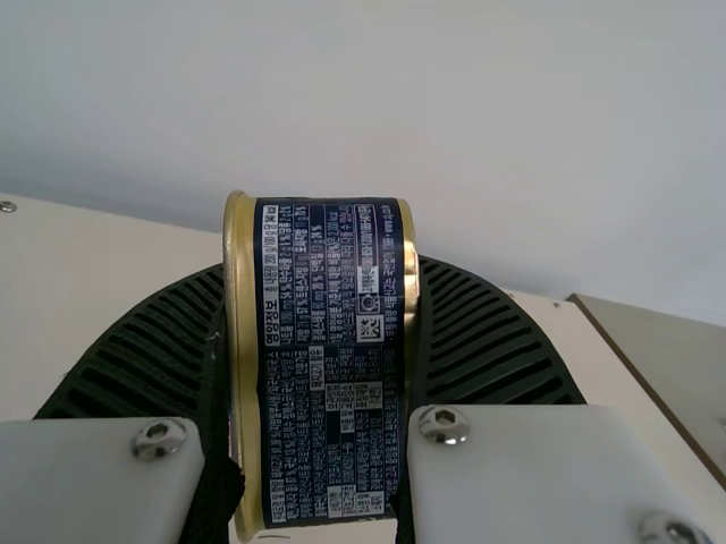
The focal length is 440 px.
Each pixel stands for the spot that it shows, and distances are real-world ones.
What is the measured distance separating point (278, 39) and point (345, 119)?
0.109 m

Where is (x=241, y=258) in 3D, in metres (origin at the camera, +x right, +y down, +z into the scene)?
(-0.029, -0.001, 0.106)

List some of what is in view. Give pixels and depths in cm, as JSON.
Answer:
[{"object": "can", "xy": [328, 374], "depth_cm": 11.0}]

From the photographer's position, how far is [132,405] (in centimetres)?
7.9

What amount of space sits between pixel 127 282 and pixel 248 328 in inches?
13.41

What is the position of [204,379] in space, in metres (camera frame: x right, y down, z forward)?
(-0.030, 0.022, 0.085)

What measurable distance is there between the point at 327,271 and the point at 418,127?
44.5 centimetres

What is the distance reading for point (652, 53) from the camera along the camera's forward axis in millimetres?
513

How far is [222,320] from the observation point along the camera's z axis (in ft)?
0.346

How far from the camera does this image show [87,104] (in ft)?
1.329

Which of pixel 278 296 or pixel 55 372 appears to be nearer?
pixel 278 296

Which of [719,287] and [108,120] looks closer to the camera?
[108,120]

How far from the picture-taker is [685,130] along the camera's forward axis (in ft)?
1.980

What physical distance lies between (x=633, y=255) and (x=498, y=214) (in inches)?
13.91

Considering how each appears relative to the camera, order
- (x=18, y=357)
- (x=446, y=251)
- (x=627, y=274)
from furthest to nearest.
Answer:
(x=627, y=274) → (x=446, y=251) → (x=18, y=357)

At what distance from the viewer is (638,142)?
60.4 centimetres

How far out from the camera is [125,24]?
373 millimetres

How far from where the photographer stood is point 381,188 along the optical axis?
0.570 m
